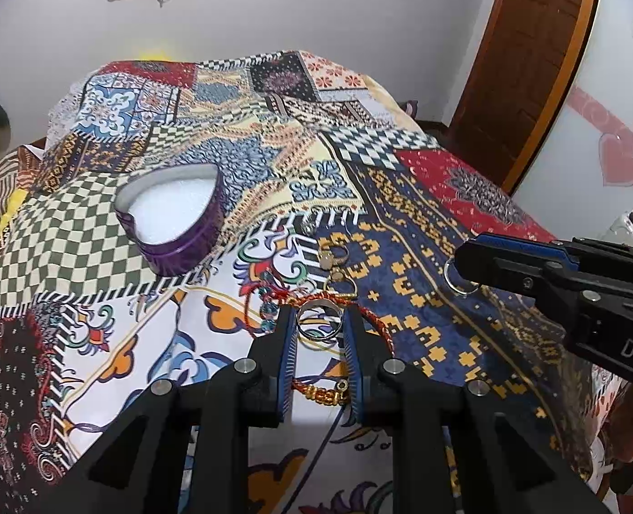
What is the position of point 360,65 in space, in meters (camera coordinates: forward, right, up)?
(1.338, 0.254, 1.114)

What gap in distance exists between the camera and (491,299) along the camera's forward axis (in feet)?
0.478

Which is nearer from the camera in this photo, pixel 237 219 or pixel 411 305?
pixel 411 305

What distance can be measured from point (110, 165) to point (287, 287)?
0.316 m

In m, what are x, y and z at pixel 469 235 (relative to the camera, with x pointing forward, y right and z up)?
(0.217, 0.134, 0.018)

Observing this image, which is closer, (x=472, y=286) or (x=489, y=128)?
(x=472, y=286)

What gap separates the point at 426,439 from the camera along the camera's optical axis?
0.168 ft

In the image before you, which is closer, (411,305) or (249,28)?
(411,305)

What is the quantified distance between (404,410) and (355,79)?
70.9 cm

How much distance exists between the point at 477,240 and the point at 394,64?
179.5 centimetres

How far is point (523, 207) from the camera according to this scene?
0.985m

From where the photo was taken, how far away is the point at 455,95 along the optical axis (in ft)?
5.534

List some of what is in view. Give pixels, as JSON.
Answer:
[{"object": "silver ring", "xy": [319, 321]}]

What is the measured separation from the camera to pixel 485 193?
27.7 cm

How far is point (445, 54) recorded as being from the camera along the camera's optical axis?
55.30 inches

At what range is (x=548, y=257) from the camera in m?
0.084

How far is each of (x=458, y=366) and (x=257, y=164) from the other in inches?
9.73

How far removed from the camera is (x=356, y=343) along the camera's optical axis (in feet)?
0.313
